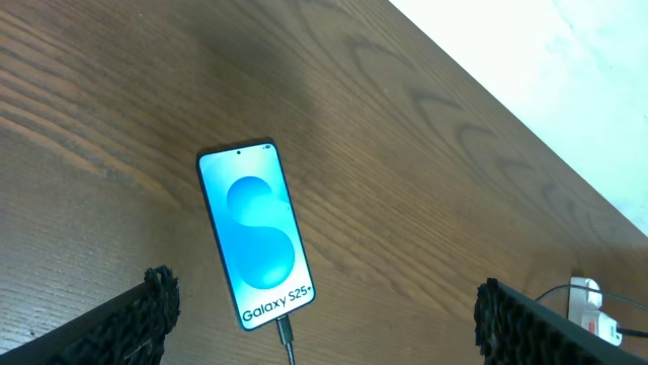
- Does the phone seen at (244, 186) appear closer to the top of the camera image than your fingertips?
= yes
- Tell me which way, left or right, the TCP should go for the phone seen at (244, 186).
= left
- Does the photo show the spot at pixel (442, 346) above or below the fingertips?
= below
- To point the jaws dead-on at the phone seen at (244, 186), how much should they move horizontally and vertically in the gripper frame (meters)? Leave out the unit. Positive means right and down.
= (-0.073, 0.059)
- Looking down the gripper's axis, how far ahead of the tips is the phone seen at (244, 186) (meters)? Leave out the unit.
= 0.190
